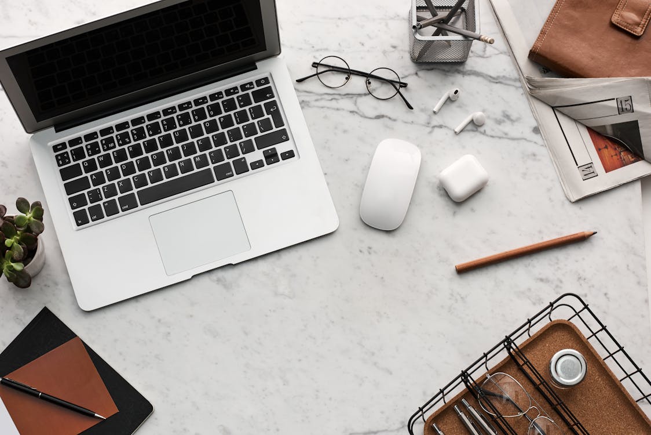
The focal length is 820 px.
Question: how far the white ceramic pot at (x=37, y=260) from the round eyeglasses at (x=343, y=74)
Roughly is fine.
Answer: Roughly 43 cm in a straight line.

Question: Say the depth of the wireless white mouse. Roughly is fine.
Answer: Somewhere near 98 cm.

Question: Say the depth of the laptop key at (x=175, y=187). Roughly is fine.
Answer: I'd say 98 cm.

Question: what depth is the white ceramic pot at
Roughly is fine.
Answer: The camera is 96 cm from the white ceramic pot.

